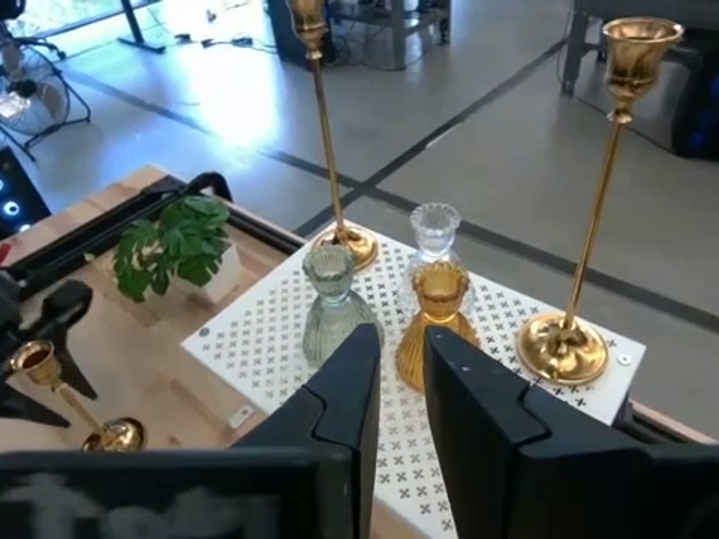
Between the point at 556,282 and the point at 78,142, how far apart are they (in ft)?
9.47

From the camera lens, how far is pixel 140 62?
13.074 feet

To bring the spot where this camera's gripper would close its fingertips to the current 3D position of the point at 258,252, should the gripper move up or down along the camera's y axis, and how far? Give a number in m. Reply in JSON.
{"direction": "up", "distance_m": 0.043}

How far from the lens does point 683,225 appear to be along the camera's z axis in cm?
192.5

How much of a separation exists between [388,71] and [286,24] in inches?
31.30

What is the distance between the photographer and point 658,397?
55.15 inches

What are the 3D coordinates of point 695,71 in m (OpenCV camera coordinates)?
(1.442, -0.850, 2.041)

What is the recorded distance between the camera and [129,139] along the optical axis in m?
2.98

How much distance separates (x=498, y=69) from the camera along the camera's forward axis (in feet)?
10.47

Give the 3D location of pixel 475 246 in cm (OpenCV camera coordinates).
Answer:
(46.9, -9.4, 196.2)

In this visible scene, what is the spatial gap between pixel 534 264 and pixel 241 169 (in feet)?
5.13

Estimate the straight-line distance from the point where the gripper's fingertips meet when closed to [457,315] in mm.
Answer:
241

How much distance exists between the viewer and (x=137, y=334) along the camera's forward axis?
0.63 metres

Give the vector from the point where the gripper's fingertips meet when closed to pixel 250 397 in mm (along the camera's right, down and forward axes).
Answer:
(-96, 81, 269)

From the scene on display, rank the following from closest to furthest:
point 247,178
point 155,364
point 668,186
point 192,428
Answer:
point 192,428 → point 155,364 → point 668,186 → point 247,178

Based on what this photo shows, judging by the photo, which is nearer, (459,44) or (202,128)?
(202,128)

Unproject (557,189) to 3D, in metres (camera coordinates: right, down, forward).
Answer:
(0.899, -0.363, 2.187)

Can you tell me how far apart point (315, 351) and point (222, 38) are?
443.2cm

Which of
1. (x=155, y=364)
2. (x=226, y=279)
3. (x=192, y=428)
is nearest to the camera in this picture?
(x=192, y=428)

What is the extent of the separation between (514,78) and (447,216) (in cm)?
308.0

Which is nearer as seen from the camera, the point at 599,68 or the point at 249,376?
the point at 249,376

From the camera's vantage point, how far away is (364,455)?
0.07 metres

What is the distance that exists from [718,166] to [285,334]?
250.3 cm

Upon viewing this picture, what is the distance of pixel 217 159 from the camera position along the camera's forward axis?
2683mm

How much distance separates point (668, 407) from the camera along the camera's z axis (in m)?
1.37

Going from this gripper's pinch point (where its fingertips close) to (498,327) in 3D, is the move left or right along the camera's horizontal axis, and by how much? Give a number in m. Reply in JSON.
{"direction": "right", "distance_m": 0.104}
